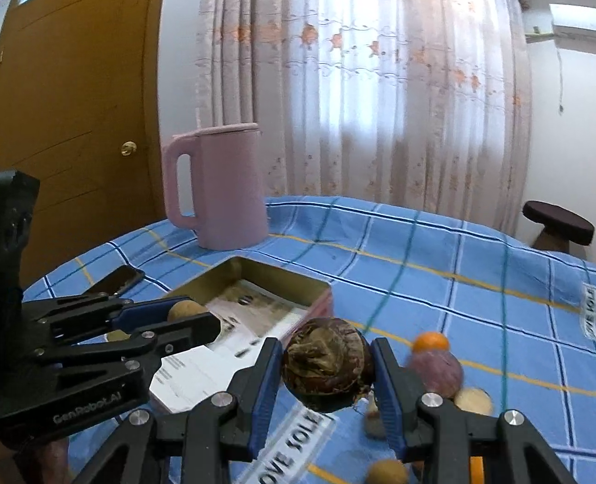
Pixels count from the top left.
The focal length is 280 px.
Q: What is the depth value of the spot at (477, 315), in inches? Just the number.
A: 11.2
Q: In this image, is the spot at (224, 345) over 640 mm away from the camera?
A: No.
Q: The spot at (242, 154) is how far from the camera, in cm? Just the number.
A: 44.9
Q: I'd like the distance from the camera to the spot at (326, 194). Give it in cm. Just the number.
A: 126.4
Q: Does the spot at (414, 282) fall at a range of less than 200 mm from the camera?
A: No.
